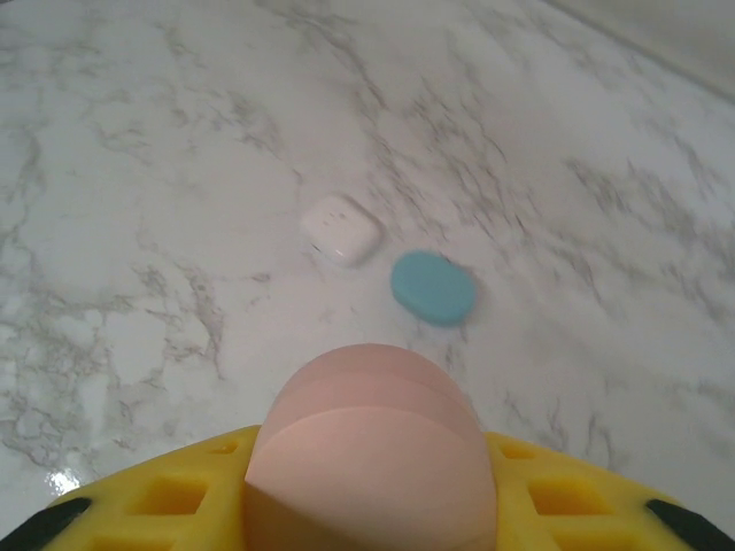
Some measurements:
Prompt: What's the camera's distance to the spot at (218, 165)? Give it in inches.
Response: ~15.2 inches

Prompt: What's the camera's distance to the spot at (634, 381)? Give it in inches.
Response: ~11.8 inches

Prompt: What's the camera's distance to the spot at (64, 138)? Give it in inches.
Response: ~15.8 inches

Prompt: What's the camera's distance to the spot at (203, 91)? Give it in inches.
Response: ~16.8 inches

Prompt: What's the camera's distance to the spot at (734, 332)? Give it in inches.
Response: ~12.4 inches

